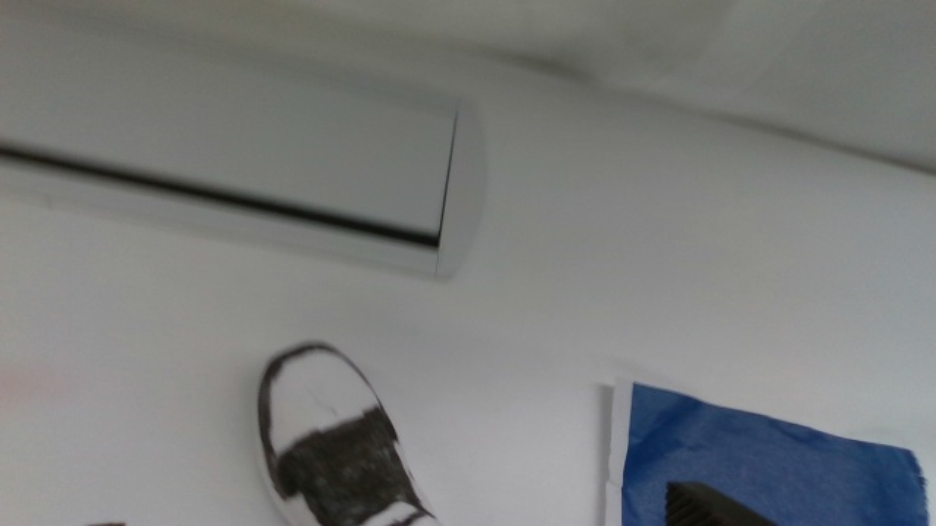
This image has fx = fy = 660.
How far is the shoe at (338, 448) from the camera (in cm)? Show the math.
Actual size ≈ 5.7 cm
Edge pixels: (268, 482), (391, 424)
Size in the image = √((391 − 268)² + (482 − 424)²) = 136 px
Depth = focal length × actual size / size in the image = 660 × 5.7 / 136 = 27.7 cm
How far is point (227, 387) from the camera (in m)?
0.307
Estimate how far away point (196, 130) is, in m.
0.350
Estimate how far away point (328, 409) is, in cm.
29.2
